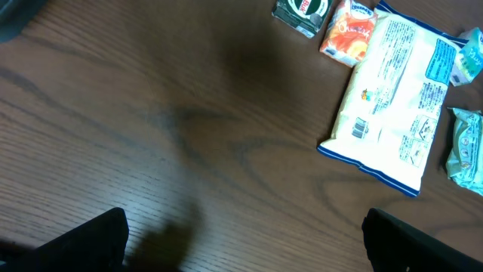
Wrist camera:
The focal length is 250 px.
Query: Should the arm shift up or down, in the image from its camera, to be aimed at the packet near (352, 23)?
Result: up
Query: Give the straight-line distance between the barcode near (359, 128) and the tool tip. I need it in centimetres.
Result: approx. 24.9 centimetres
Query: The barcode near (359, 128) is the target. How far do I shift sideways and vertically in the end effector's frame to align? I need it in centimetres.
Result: 14.1 centimetres to the right / 4.8 centimetres down
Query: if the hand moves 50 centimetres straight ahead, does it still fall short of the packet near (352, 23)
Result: nope
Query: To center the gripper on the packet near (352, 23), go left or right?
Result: right
